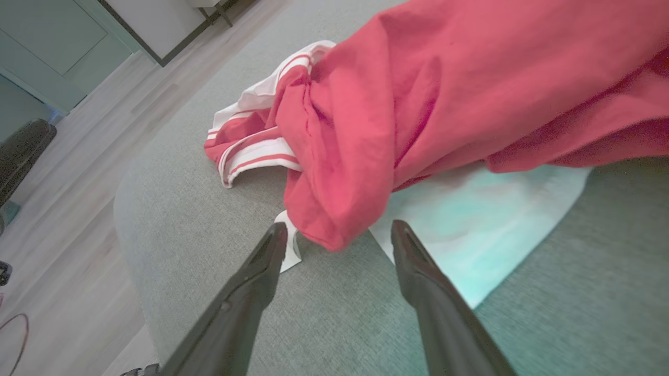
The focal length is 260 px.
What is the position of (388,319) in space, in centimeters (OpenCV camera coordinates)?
(2.7, 5.5, 12.9)

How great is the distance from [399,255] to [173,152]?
1.105ft

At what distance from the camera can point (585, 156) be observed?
0.110 m

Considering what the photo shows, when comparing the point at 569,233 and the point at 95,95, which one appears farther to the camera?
the point at 95,95

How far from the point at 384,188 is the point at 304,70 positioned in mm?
115

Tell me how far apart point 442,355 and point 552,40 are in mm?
117

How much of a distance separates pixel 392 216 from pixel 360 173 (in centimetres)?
5.2

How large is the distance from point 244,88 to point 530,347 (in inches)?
13.95

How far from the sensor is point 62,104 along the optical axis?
7.172 ft

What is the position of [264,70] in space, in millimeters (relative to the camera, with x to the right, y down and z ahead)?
(-89, -175, 321)

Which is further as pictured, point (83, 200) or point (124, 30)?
point (124, 30)

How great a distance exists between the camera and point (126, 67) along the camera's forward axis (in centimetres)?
219.9

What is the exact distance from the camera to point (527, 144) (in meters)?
0.115

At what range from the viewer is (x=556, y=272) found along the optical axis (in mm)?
107

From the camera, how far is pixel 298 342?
0.146 m

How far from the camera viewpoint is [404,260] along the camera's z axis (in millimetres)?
86

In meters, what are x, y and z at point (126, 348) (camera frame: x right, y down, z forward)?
(-0.621, 0.414, 0.740)

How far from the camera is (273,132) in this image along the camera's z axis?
18.7cm

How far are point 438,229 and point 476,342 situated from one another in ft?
0.264

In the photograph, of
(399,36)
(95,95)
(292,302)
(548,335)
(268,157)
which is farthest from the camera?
(95,95)

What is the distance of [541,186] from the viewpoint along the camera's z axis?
4.80 inches

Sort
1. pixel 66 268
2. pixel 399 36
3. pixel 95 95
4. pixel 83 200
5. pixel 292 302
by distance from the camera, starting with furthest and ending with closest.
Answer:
pixel 95 95, pixel 83 200, pixel 66 268, pixel 292 302, pixel 399 36

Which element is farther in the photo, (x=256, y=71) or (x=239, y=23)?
(x=239, y=23)
